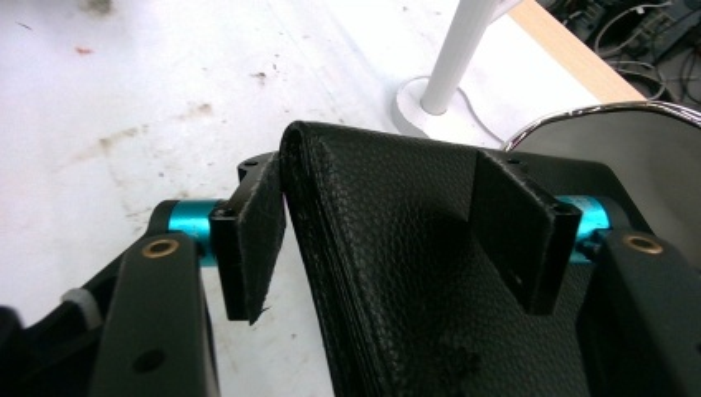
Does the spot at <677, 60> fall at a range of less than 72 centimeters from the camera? No.
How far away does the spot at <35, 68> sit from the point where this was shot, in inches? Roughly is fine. 10 inches.
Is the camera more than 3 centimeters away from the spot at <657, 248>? Yes.
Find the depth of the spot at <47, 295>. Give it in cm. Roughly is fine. 19 centimeters.
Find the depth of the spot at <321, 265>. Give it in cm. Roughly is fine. 10 centimeters.
